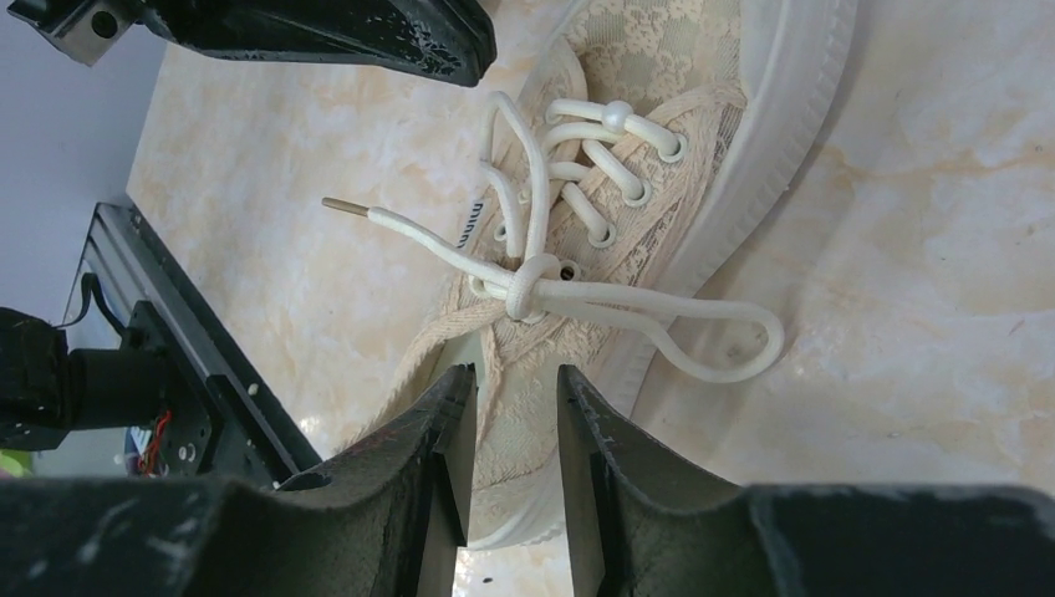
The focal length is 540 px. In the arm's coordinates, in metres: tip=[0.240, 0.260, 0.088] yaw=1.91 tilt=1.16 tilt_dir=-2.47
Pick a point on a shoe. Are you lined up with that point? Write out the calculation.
Shoe: pixel (642, 152)
Where the gripper would land if lowered straight down: (624, 382)
Offset right in the image ≈ 0.032 m
Offset up in the image ≈ 0.066 m
Image right, in the arm's axes = (cos(yaw), sin(yaw)) = (cos(1.91), sin(1.91)) = (-0.333, 0.943)
Image up, in the arm's axes = (-sin(yaw), cos(yaw)) = (-0.943, -0.333)
Move = offset right * image right + offset up * image up = 0.032 * (-0.333, 0.943) + 0.066 * (-0.943, -0.333) = (-0.073, 0.008) m
New position = tip + move = (0.240, 0.260) + (-0.073, 0.008) = (0.167, 0.268) m
Distance to move = sqrt((-0.073)^2 + 0.008^2) = 0.073 m
Lined up (within 0.02 m)? 0.073 >= 0.02, so no
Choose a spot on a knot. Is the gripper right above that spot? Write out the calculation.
Knot: pixel (544, 264)
Where the gripper would land if lowered straight down: (624, 382)
Offset right in the image ≈ 0.009 m, after correcting for the viewing angle (in raw pixels, the point is left of the landing spot)
Offset up in the image ≈ 0.031 m
Image right, in the arm's axes = (cos(yaw), sin(yaw)) = (cos(1.91), sin(1.91)) = (-0.333, 0.943)
Image up, in the arm's axes = (-sin(yaw), cos(yaw)) = (-0.943, -0.333)
Move = offset right * image right + offset up * image up = 0.009 * (-0.333, 0.943) + 0.031 * (-0.943, -0.333) = (-0.032, -0.002) m
New position = tip + move = (0.240, 0.260) + (-0.032, -0.002) = (0.208, 0.258) m
Distance to move = sqrt((-0.032)^2 + (-0.002)^2) = 0.032 m
Lined up (within 0.02 m)? 0.032 >= 0.02, so no
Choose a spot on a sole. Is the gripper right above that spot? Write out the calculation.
Sole: pixel (774, 137)
Where the gripper would land if lowered straight down: (624, 382)
Offset right in the image ≈ 0.065 m
Offset up in the image ≈ 0.069 m
Image right, in the arm's axes = (cos(yaw), sin(yaw)) = (cos(1.91), sin(1.91)) = (-0.333, 0.943)
Image up, in the arm's axes = (-sin(yaw), cos(yaw)) = (-0.943, -0.333)
Move = offset right * image right + offset up * image up = 0.065 * (-0.333, 0.943) + 0.069 * (-0.943, -0.333) = (-0.087, 0.038) m
New position = tip + move = (0.240, 0.260) + (-0.087, 0.038) = (0.153, 0.298) m
Distance to move = sqrt((-0.087)^2 + 0.038^2) = 0.095 m
Lined up (within 0.02 m)? 0.095 >= 0.02, so no
